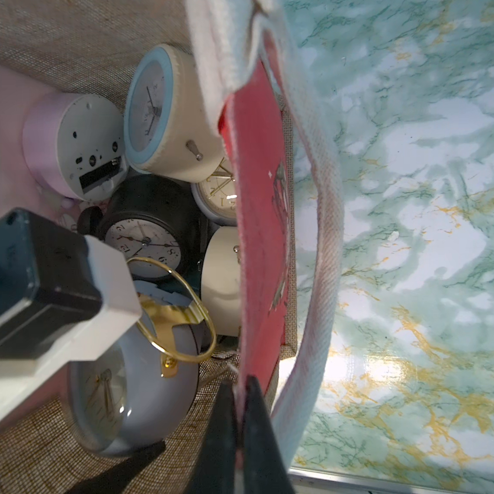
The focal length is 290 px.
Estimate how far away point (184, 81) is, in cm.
19.0
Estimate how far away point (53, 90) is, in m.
0.247
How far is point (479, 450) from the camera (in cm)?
26.3
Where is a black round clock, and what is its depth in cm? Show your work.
Position in the image: (147, 224)
Edge pixels: (110, 199), (198, 245)
Size in the image = sqrt((198 - 110)^2 + (245 - 199)^2) = 99 px
Real size ≈ 8.5 cm
Distance = focal length * real size / size in the image = 290 * 8.5 / 99 = 24.9 cm
